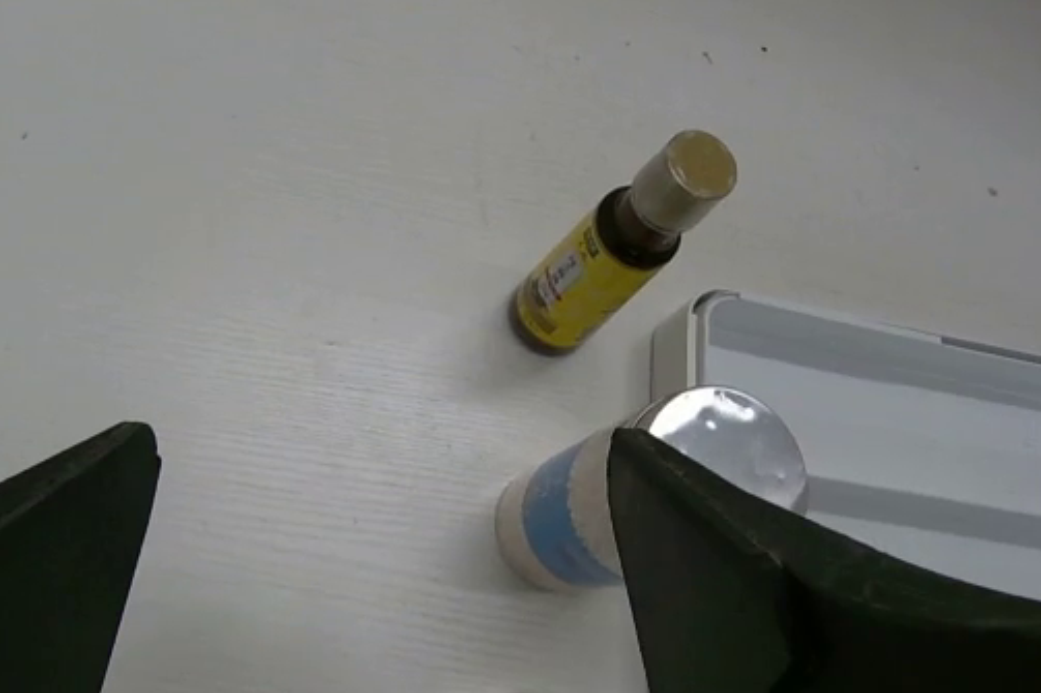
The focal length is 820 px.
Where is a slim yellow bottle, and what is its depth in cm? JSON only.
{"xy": [626, 240], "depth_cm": 31.5}
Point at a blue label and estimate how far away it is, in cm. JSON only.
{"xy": [549, 526], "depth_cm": 31.5}
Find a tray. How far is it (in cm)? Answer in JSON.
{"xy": [944, 443], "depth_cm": 43.9}
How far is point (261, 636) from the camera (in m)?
0.345
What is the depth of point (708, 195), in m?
0.279
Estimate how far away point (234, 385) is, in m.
0.376
